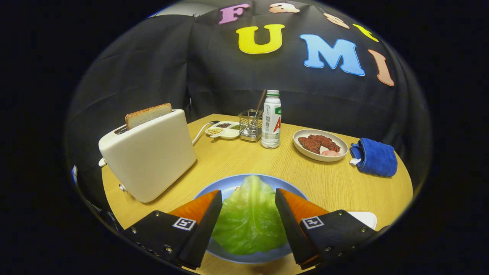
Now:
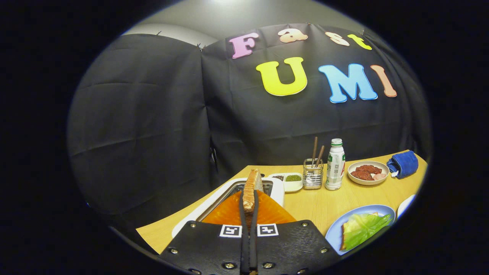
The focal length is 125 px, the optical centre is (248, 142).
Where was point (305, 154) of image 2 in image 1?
hidden
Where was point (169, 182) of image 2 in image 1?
hidden
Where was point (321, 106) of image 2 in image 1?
[292, 67]
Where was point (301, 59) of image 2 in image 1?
[282, 26]
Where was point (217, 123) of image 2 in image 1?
[194, 77]
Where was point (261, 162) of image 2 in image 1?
[225, 111]
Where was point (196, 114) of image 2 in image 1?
[176, 69]
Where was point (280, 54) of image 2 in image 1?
[264, 21]
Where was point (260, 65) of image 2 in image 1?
[240, 29]
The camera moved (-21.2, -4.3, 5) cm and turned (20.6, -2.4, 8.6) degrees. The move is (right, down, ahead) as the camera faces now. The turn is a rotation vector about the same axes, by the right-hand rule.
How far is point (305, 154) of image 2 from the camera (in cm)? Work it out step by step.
Match in image 1: hidden, so can't triangulate
Depth by eye ~ 66.5 cm
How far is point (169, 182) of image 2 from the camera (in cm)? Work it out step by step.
Match in image 1: hidden, so can't triangulate
Depth by eye ~ 56.8 cm
